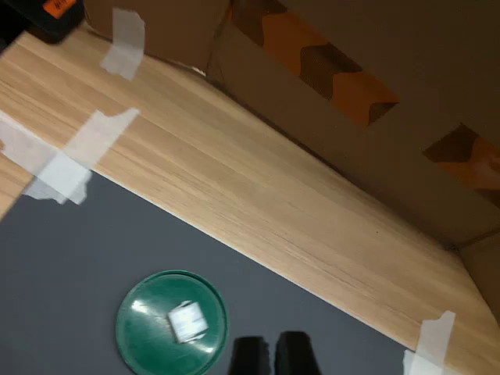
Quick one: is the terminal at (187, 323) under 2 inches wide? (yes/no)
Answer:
Yes.
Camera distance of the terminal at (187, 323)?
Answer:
15.3 inches.
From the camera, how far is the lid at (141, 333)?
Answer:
15.0 inches.
